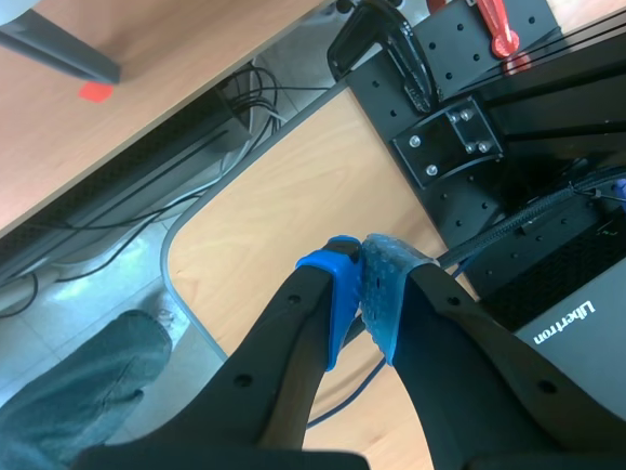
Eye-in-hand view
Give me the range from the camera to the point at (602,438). 0.06 metres
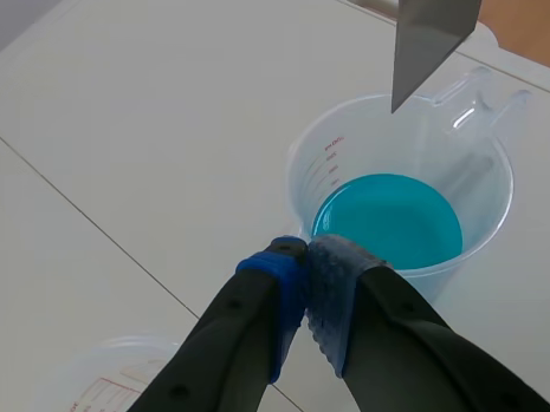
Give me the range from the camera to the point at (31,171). 0.35 metres
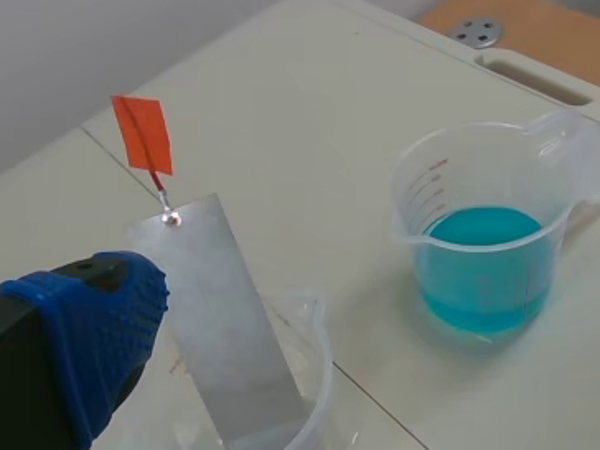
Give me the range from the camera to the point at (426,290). 0.35 metres
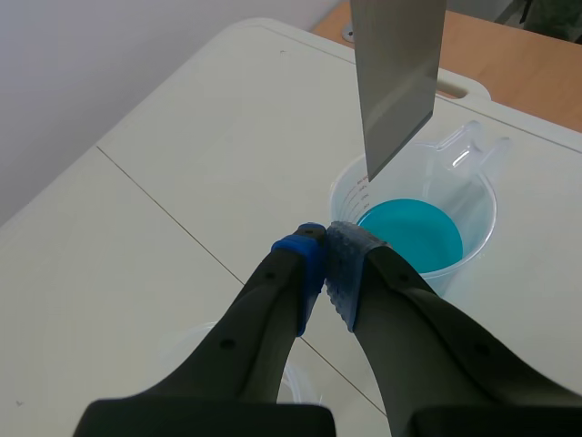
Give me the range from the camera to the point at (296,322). 0.11 metres
